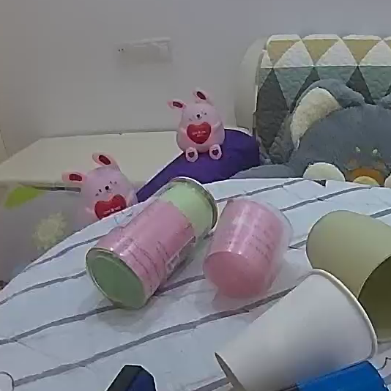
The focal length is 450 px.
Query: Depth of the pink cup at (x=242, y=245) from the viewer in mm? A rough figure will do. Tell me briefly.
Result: 359 mm, roughly.
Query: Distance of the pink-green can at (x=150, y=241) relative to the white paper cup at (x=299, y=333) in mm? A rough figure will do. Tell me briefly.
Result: ~173 mm
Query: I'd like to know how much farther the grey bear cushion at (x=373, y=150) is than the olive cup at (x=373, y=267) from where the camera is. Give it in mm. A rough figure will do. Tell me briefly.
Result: Estimated 625 mm.
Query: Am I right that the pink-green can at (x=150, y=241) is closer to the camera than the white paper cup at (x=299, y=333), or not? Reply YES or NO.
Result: NO
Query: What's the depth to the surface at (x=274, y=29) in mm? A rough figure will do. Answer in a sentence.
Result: The depth is 1248 mm.
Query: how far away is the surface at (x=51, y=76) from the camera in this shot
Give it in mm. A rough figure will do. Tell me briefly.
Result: Roughly 1756 mm from the viewpoint.
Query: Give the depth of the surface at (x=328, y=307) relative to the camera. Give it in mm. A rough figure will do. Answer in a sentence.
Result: It's 255 mm away.
